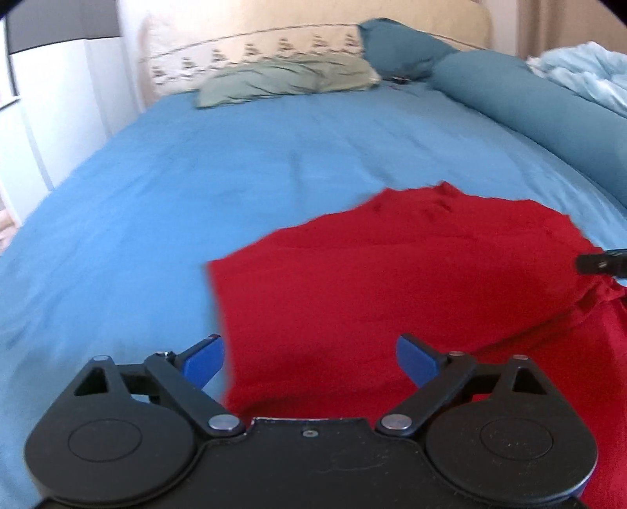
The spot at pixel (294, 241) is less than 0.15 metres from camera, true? No.
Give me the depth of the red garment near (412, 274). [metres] Approx. 0.229 metres.
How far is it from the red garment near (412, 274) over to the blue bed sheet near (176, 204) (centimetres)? Approx. 30.2 centimetres.
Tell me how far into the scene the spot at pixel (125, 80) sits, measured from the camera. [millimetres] Approx. 1000 millimetres.
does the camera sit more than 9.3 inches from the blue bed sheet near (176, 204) Yes.
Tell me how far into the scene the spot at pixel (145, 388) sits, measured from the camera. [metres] Approx. 0.084 metres.
